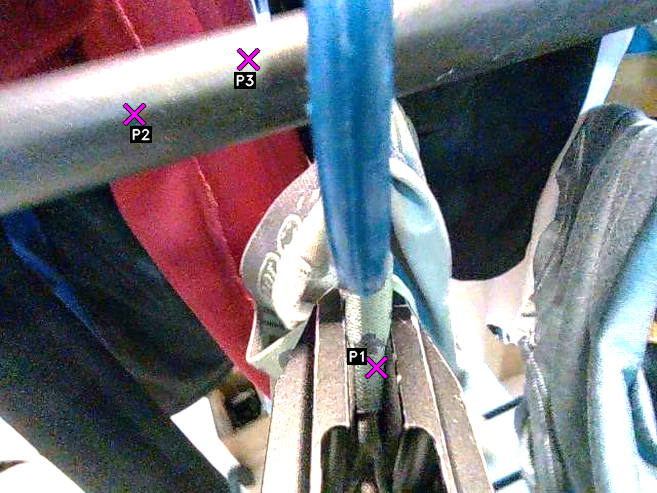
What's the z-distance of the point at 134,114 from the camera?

10.1 centimeters

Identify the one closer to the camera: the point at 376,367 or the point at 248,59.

the point at 376,367

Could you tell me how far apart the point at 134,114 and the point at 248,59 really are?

3.1 centimeters

